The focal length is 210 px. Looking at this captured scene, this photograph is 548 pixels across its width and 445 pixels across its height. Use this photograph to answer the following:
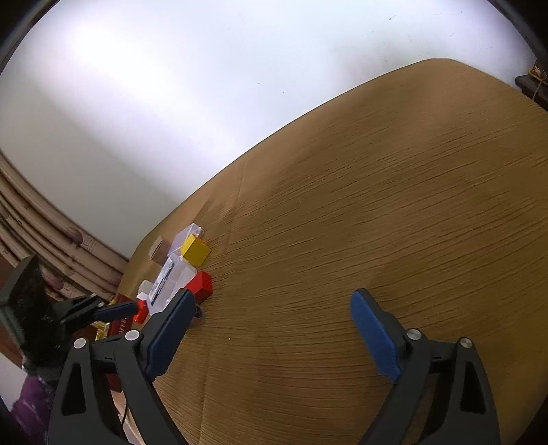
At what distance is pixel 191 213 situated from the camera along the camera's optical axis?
44.1cm

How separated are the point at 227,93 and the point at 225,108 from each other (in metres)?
0.035

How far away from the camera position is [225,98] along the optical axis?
348 millimetres

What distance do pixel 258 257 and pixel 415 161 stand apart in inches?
7.38

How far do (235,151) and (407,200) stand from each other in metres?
0.387

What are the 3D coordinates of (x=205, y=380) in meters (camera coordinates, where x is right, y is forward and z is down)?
(-0.070, 0.173, 0.156)

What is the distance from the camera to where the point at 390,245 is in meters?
0.133

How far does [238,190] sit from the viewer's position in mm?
335

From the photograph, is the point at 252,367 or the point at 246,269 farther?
the point at 246,269

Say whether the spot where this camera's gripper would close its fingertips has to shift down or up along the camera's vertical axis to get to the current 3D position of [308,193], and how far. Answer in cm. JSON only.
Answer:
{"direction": "up", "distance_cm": 8.0}

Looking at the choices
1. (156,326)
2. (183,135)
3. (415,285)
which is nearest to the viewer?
(156,326)

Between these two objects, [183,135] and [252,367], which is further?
[183,135]

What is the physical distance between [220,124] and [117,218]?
2.001 ft

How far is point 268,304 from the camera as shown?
0.183 m

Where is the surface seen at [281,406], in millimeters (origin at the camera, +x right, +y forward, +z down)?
(7, 114, 126)

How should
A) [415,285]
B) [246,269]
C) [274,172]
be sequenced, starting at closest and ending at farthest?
[415,285], [246,269], [274,172]

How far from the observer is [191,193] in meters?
0.551

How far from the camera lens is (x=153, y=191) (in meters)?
0.554

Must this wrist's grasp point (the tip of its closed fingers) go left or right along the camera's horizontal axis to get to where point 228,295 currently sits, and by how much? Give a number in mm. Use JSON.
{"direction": "left", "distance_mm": 48}

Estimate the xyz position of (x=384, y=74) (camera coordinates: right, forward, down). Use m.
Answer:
(0.209, 0.261, -0.295)

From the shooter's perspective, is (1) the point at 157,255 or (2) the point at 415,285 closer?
(2) the point at 415,285

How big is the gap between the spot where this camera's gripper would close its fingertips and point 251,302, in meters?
0.076

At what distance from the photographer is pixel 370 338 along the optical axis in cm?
8.1

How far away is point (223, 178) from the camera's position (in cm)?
42.7

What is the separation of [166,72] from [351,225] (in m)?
0.446

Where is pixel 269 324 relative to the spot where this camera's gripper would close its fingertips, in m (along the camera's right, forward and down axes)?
(-0.003, 0.039, 0.042)

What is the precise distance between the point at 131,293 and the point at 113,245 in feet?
1.886
